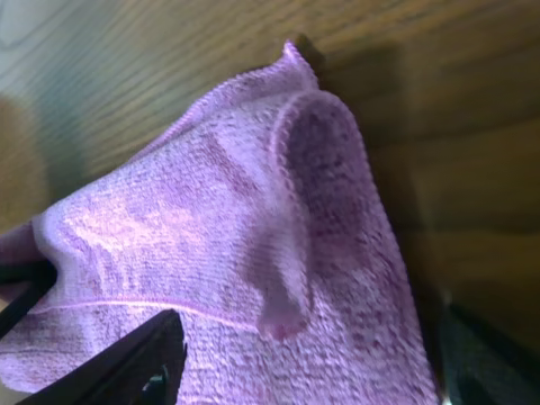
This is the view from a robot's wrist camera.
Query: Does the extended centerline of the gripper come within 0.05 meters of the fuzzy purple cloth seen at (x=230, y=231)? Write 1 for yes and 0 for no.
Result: 1
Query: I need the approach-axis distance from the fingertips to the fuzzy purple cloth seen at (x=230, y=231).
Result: The fuzzy purple cloth seen at (x=230, y=231): 3.6 centimeters.
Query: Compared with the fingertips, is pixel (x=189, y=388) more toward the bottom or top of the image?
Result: Pixel (x=189, y=388) is nearer the bottom of the image than the fingertips.
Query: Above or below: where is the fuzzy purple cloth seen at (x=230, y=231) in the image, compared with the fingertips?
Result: The fuzzy purple cloth seen at (x=230, y=231) appears above the fingertips in the image.
